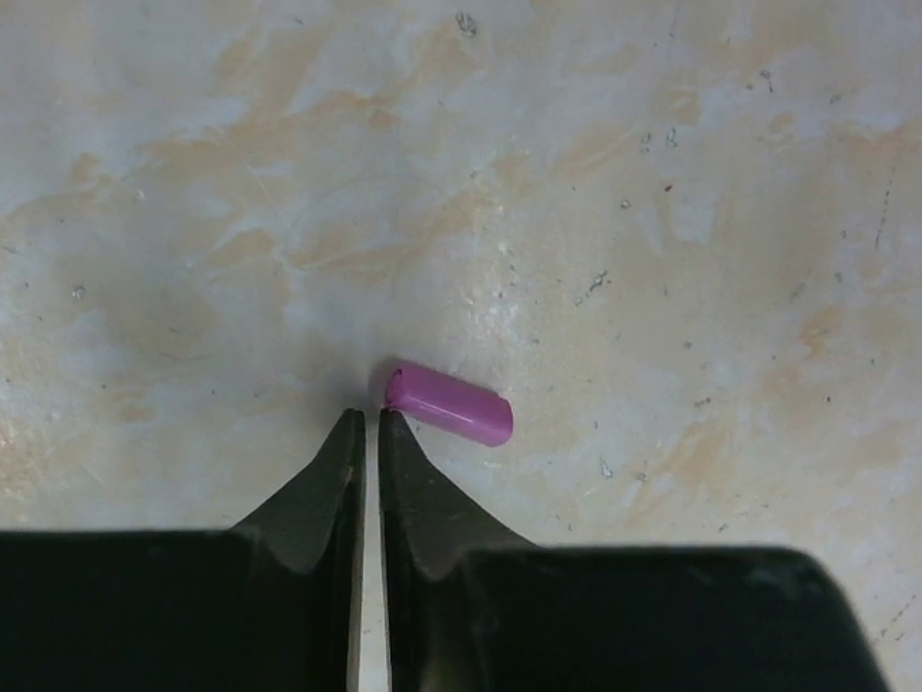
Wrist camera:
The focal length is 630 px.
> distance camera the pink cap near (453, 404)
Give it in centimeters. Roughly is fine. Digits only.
15
